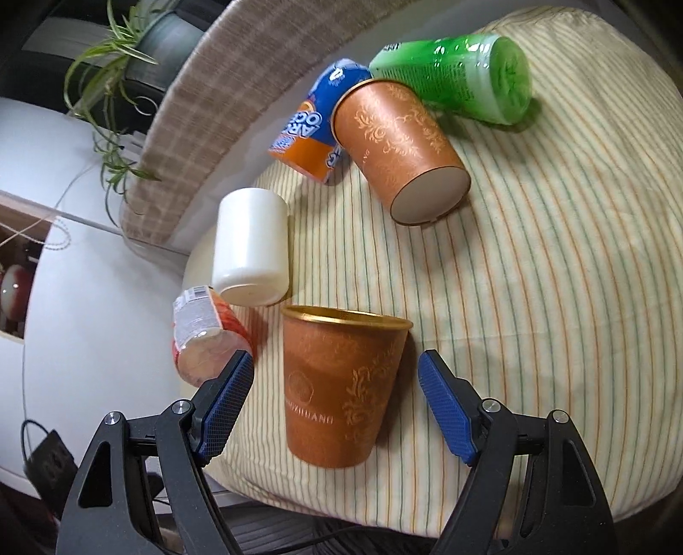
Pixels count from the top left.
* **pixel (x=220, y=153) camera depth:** 33.2 cm
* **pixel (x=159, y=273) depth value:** 53.7 cm
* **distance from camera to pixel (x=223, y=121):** 28.2 cm
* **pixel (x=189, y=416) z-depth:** 6.8 cm
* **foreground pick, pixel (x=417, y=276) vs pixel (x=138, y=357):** Pixel (x=417, y=276)
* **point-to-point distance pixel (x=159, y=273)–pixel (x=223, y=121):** 42.5 cm
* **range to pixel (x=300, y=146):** 19.7 cm
